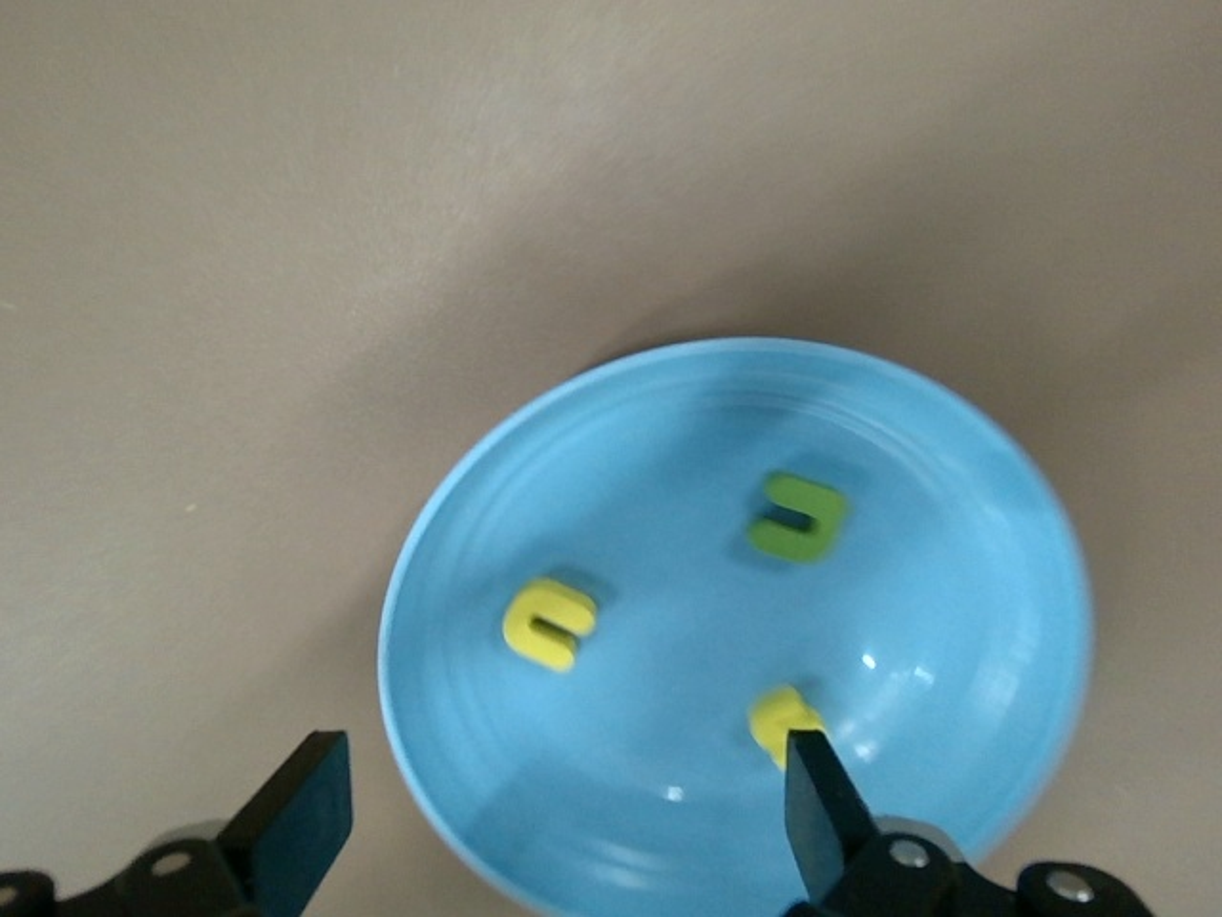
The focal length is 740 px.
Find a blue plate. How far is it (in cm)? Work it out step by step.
Location: (917, 575)
Edge pixels: (380, 627), (1093, 627)
Span in pixels = 1093 − 380 = 713 px
Real span ≈ 19.3 cm
Depth = focal length × real span ÷ span in pixels = 740 × 19.3 ÷ 713 = 20.0 cm
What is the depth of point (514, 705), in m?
0.225
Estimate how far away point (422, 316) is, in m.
0.199
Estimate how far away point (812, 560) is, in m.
0.206
